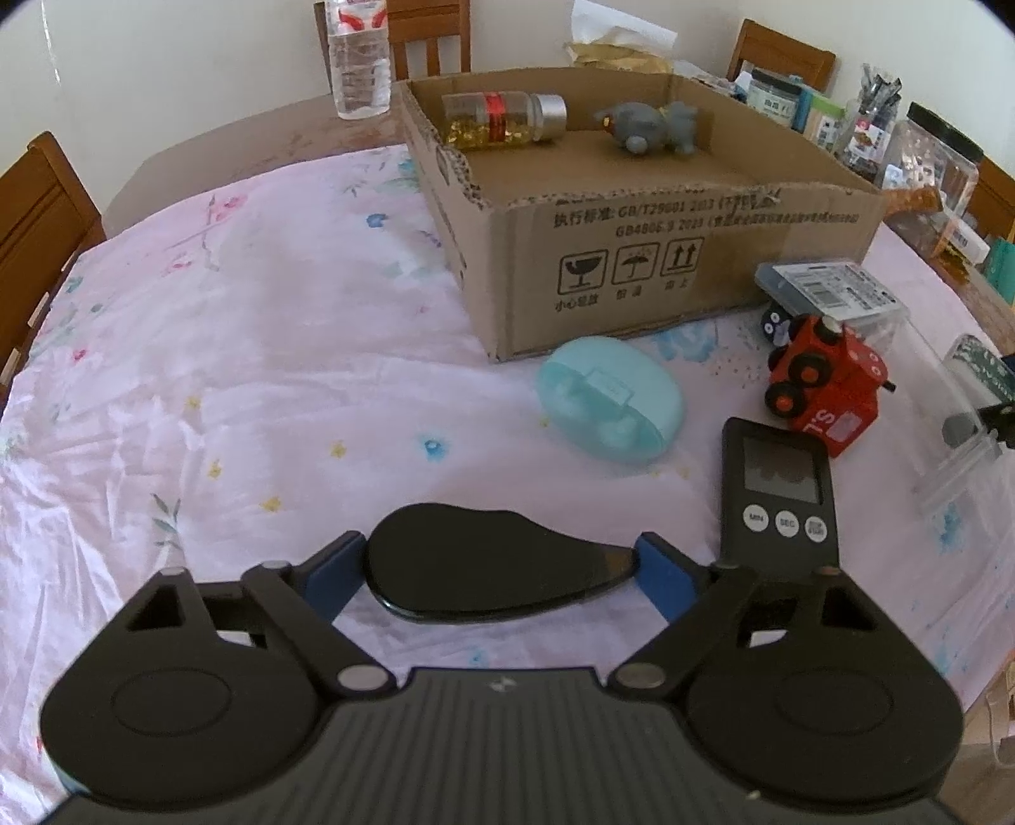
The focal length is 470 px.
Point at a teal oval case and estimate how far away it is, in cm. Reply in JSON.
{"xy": [608, 406], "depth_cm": 16.5}
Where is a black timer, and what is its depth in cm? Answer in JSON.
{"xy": [777, 488], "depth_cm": 15.8}
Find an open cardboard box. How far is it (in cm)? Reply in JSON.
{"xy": [698, 234], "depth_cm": 17.2}
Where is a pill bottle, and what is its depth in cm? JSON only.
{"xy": [500, 117], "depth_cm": 28.3}
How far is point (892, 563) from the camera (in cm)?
14.4
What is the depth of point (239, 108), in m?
0.870
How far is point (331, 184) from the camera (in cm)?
30.4
